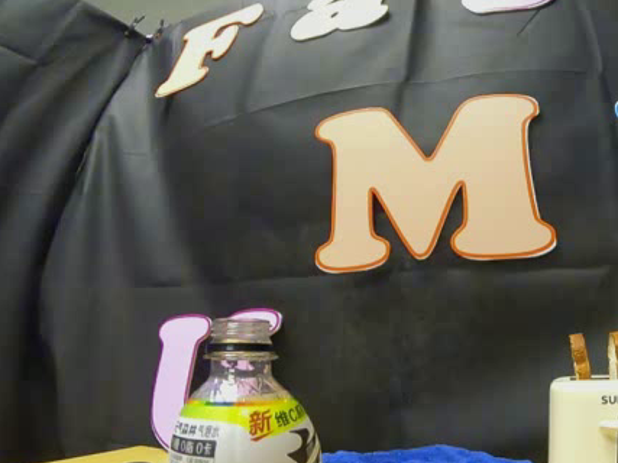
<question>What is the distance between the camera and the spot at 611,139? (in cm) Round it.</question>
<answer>60</answer>
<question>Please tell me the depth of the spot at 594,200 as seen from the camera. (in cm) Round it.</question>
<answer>58</answer>
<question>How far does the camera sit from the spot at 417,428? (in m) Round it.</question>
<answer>0.61</answer>
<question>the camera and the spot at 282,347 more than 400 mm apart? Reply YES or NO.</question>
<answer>YES</answer>
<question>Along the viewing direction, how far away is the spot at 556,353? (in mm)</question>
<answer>542</answer>
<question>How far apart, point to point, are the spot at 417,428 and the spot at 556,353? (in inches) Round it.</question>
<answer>10</answer>
